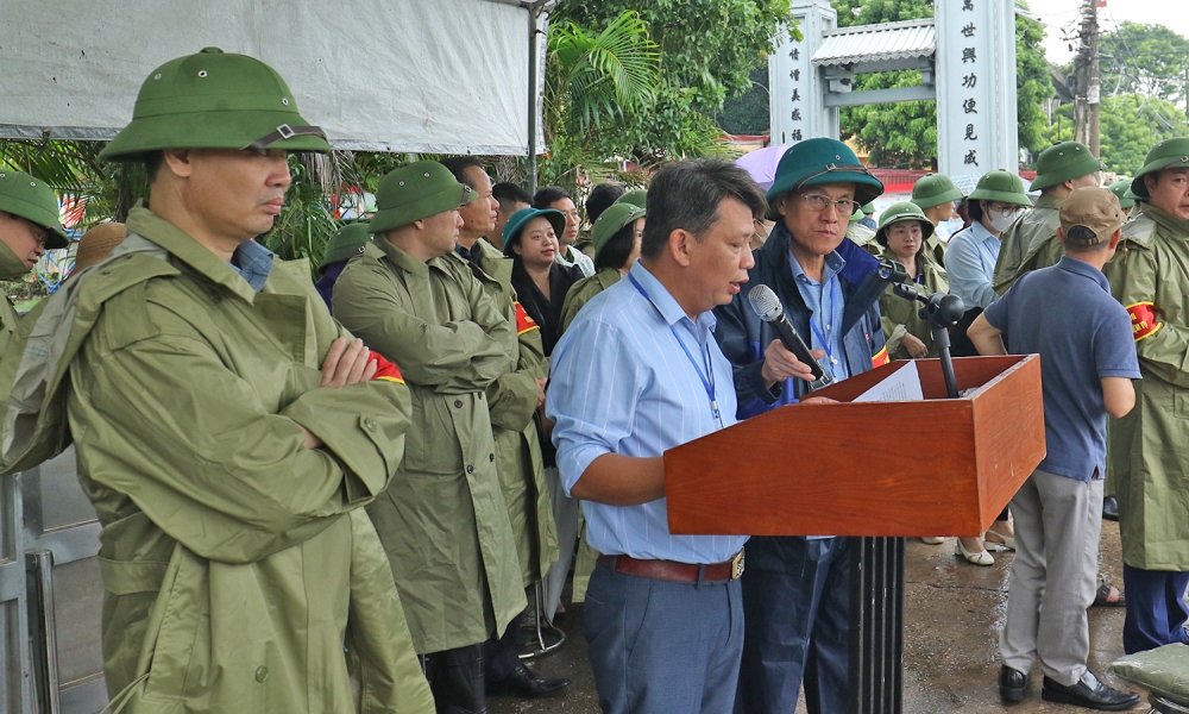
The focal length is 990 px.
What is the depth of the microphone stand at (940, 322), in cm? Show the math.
Edge pixels: (897, 282), (957, 397)
Real size across the view ≈ 27.5 cm
Size in pixels = sqrt((957 - 897)^2 + (397 - 282)^2) = 130 px
Depth = focal length * real size / size in pixels = 990 * 27.5 / 130 = 209.4 cm
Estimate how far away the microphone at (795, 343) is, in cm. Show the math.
Edge pixels: (753, 287), (828, 384)
Real size across the view ≈ 28.3 cm
Size in pixels = sqrt((828 - 753)^2 + (384 - 287)^2) = 123 px
Depth = focal length * real size / size in pixels = 990 * 28.3 / 123 = 227.8 cm
